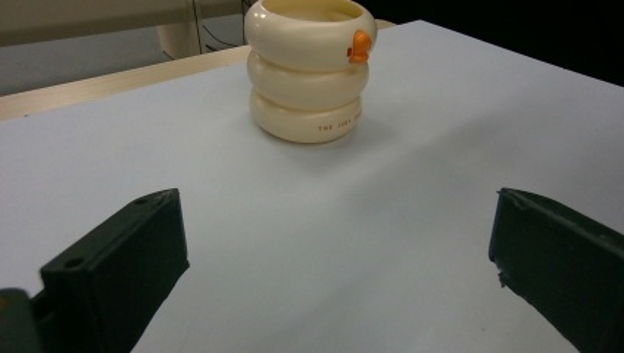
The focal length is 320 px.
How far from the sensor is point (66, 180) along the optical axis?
231mm

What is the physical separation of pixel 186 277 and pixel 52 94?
12.07 inches

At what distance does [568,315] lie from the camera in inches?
2.77

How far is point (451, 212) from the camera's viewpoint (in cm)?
23.6

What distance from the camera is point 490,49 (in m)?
0.49

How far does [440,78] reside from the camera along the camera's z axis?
408 millimetres

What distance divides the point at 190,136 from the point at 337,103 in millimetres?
132

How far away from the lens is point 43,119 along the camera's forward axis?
0.28 meters

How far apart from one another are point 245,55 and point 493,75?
1.115 feet

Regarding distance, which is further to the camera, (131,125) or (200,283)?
(131,125)

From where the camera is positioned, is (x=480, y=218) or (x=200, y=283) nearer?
(x=200, y=283)

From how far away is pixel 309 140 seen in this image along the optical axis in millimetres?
270

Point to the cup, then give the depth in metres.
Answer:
(309, 69), 0.231 metres

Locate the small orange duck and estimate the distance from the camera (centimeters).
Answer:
(359, 46), 22.4 centimeters

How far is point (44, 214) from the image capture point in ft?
0.68

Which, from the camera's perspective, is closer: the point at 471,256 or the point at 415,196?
the point at 471,256

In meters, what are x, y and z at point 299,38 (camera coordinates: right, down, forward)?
(-0.008, -0.094, 0.218)

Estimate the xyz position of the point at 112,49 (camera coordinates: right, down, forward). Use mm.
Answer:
(-1265, -811, 2013)

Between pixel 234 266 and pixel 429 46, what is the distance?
1.495 feet
